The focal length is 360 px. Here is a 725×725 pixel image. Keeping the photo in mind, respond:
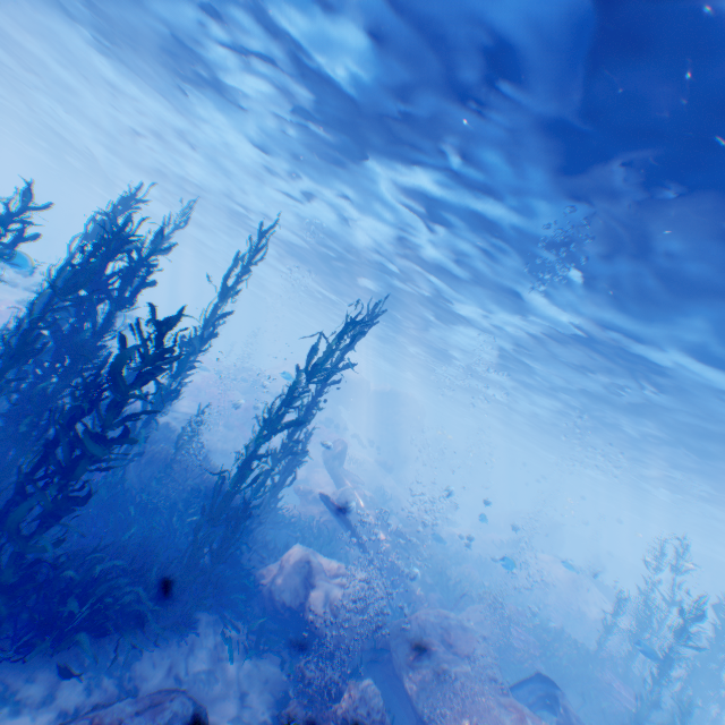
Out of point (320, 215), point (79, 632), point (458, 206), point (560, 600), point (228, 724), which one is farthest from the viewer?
point (560, 600)

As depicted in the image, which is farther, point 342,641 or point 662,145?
point 342,641

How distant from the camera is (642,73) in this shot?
19.4 feet

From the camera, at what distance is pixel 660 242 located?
8.68 metres

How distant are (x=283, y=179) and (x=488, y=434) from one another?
55.7 metres

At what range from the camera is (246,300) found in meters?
71.8

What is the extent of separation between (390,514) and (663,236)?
65.1ft

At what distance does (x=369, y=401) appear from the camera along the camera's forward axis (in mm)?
40594

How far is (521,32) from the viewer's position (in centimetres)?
628

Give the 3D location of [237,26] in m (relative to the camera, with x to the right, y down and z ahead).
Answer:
(-3.28, -8.80, 9.50)

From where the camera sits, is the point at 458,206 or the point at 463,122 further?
the point at 458,206

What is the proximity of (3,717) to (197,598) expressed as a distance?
3534mm

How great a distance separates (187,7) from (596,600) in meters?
36.3

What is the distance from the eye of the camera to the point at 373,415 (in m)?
40.8

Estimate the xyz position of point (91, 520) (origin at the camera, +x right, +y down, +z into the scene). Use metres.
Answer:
(-6.41, 3.73, 8.56)

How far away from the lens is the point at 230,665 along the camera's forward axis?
26.4 ft

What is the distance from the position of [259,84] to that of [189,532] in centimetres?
1319

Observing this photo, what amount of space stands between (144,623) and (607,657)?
19094mm

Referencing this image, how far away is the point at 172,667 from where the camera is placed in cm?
707

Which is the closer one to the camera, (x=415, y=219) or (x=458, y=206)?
(x=458, y=206)

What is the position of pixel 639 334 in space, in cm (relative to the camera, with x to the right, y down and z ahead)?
(957, -96, 1253)

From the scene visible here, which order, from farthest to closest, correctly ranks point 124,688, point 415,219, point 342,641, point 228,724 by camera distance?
point 415,219 > point 342,641 > point 228,724 > point 124,688

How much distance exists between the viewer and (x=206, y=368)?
2312 cm
